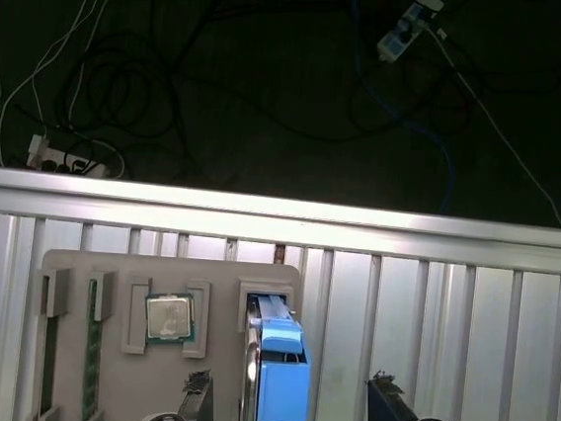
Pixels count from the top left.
First claim: the processor chip @ 169,319 is closer to the camera than the disk @ 281,363. Second claim: the disk @ 281,363 is closer to the camera than the processor chip @ 169,319. Which should be accepted, the second claim or the first claim? the second claim
Which way would a fan aimed from the disk @ 281,363 at the processor chip @ 169,319 push the air, right or left as seen by the camera? left
Using a camera frame where z increases straight out from the lens, is the z value of the green memory stick @ 89,347 smaller than that of the disk @ 281,363? no
When the processor chip @ 169,319 and the disk @ 281,363 are slid together sideways, which edge of the disk @ 281,363 makes contact, left or right? left
With 12 o'clock as straight ahead, which is closer to the direction of the green memory stick @ 89,347 for a viewer in front of the camera looking back at it: 3 o'clock or 9 o'clock? 3 o'clock
